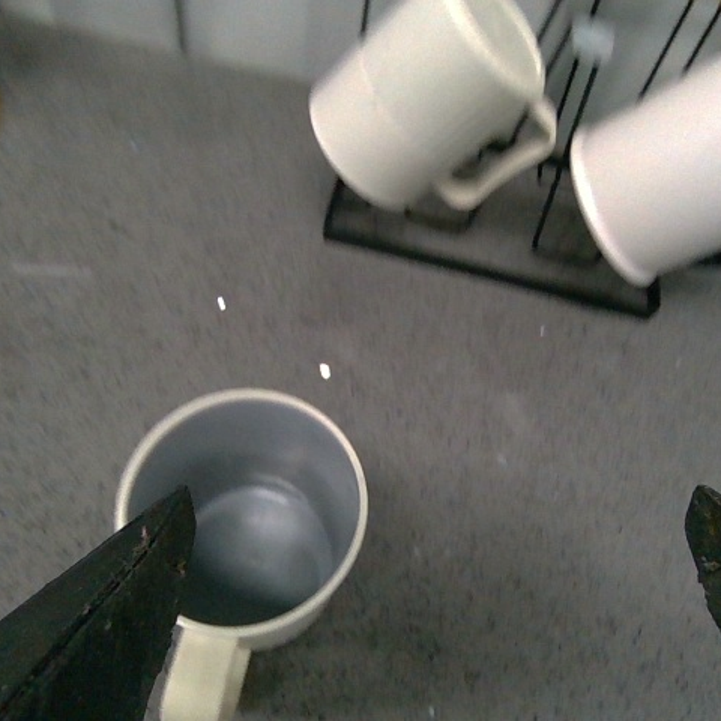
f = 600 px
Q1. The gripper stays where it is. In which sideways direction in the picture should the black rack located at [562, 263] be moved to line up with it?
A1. left

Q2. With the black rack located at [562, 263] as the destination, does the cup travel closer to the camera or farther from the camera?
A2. farther

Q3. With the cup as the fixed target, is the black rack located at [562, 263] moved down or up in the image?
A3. up

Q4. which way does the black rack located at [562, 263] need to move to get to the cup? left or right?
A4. left

